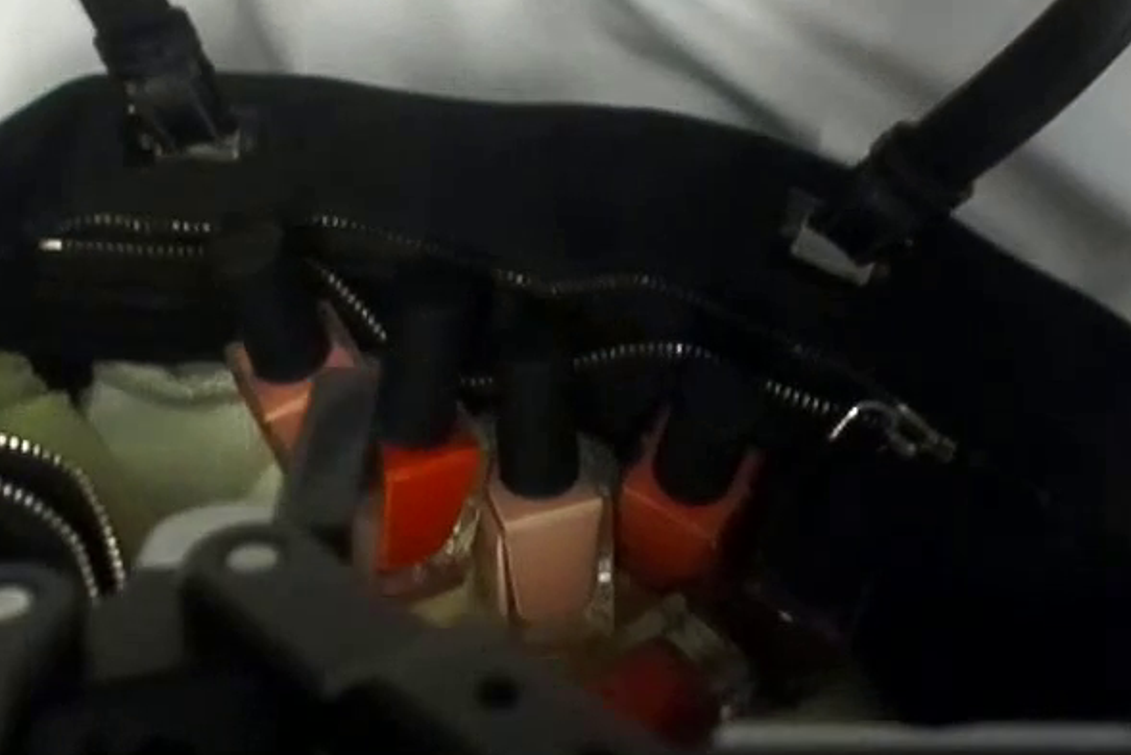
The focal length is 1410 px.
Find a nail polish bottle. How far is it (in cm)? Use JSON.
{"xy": [684, 494], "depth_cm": 30.7}
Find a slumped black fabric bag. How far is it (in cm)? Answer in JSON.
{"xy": [974, 398], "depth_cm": 27.9}
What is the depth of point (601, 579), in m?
0.321
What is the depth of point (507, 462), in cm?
31.0
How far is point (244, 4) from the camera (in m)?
0.340
